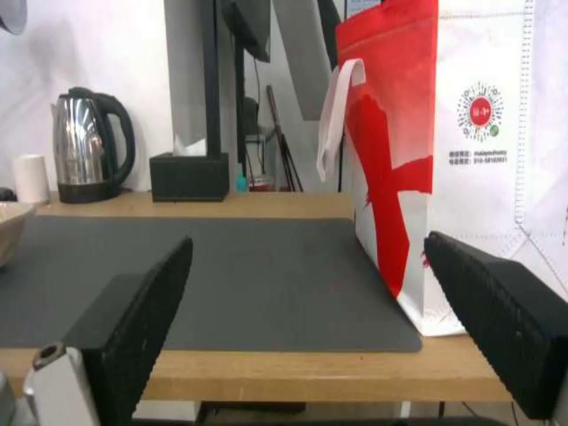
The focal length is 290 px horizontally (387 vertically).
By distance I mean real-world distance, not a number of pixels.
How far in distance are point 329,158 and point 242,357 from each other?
21.5 centimetres

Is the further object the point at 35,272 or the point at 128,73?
the point at 128,73

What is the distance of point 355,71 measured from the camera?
34.9 cm

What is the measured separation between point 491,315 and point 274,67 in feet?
10.937

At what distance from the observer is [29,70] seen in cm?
87.6

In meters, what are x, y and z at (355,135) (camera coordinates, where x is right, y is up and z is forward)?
(0.092, 0.081, 0.389)

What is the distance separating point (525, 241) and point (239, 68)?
1.378 meters

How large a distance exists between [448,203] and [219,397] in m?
0.275

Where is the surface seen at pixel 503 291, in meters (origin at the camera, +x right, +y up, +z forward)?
(0.059, -0.015, 0.079)

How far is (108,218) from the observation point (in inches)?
27.45

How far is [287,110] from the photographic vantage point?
3.262m

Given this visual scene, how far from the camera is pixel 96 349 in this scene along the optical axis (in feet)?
0.217

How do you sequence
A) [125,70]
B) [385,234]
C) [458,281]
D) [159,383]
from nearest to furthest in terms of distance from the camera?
[458,281] → [159,383] → [385,234] → [125,70]

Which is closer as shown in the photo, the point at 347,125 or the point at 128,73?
the point at 347,125

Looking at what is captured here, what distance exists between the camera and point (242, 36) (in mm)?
1102

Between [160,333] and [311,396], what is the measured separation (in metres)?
0.226

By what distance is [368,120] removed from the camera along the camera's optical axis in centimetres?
35.5

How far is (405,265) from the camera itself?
34.3 centimetres

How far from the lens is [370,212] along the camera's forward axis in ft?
1.275

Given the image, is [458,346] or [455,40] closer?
[455,40]

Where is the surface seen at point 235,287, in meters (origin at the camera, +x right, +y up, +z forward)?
(-0.074, -0.079, 0.426)

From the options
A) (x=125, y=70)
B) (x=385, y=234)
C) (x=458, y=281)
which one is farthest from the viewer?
(x=125, y=70)

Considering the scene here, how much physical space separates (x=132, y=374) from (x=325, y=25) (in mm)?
1997
